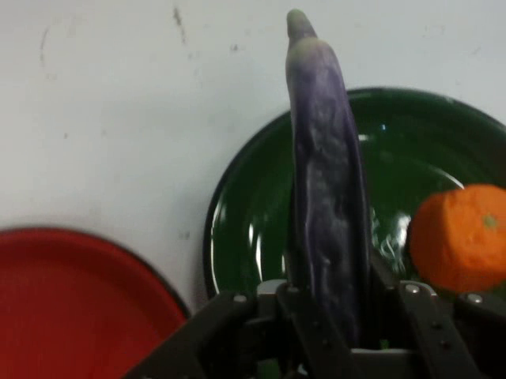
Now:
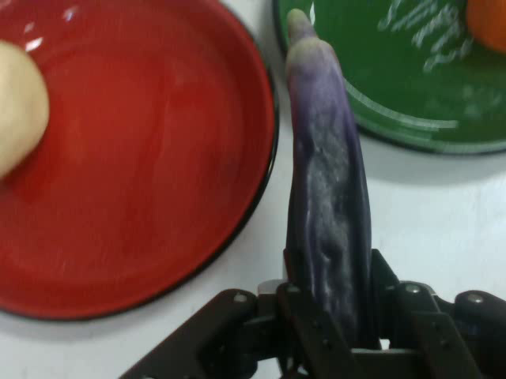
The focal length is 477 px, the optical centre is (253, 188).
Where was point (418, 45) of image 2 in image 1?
hidden
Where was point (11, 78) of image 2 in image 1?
out of view
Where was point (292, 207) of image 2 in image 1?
moved
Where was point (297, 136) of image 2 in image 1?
moved
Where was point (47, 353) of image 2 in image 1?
out of view
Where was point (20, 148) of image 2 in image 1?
out of view
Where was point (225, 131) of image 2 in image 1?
out of view
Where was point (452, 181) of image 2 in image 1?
out of view
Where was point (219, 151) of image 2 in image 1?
out of view
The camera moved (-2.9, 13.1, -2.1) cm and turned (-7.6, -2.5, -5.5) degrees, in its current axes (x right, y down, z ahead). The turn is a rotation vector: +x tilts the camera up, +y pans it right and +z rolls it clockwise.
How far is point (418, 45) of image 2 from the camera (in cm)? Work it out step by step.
Same point in image 1: hidden, so can't triangulate
Depth ≈ 32.2 cm
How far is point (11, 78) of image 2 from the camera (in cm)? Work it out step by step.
Same point in image 1: out of view, so can't triangulate
Depth ≈ 29.6 cm
